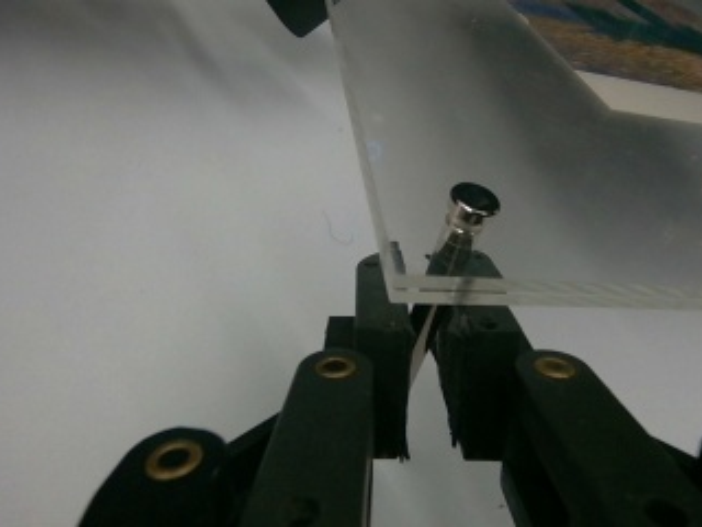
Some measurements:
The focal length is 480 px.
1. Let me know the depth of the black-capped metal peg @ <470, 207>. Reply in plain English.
About 82 mm from the camera.
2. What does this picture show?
A black robotic gripper is at the corner of a clear sheet, with a shiny metal-topped peg by its jaws, above a pale surface.
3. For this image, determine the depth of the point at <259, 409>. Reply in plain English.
About 135 mm from the camera.
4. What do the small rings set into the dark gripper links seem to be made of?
They seem to be made of a brass-coloured metal.
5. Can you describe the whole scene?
A black gripper with jointed fingers reaches in from the bottom of the view, over a plain whitish surface. A transparent panel extends from the middle to the upper right, and a shiny peg with a round, dark-looking top stands near the gripper's jaws. Part of a colourful picture with brown and blue-green areas shows in the top right corner.
